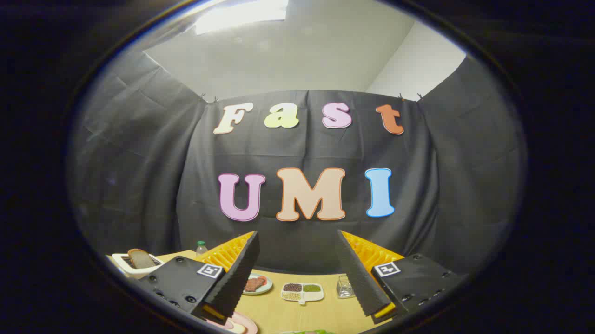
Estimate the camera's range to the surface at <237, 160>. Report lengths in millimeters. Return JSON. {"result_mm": 858}
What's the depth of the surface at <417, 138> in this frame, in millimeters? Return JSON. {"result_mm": 782}
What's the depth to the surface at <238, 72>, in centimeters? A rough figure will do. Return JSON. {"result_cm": 154}
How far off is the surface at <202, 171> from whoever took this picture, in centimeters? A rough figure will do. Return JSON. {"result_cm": 85}
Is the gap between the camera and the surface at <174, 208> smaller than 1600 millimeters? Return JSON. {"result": true}
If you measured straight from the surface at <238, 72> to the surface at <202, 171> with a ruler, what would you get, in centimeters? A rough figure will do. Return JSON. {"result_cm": 177}
